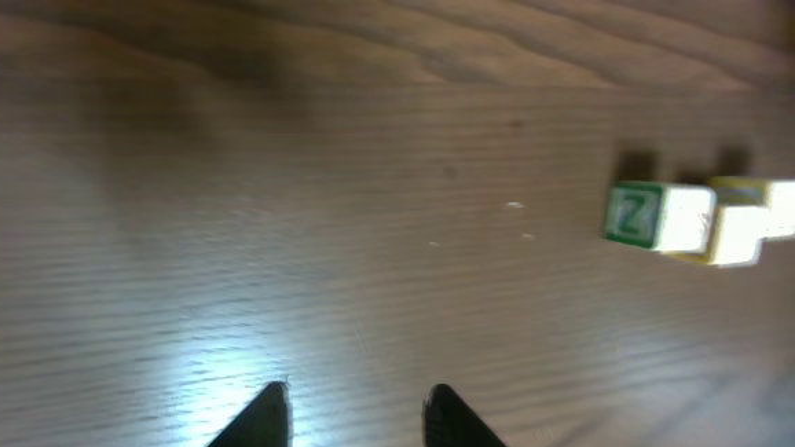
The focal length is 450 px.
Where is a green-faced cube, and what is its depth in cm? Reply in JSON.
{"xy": [659, 215], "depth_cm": 20.0}
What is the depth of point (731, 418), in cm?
30.4
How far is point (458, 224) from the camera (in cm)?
19.6
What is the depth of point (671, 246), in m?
0.20
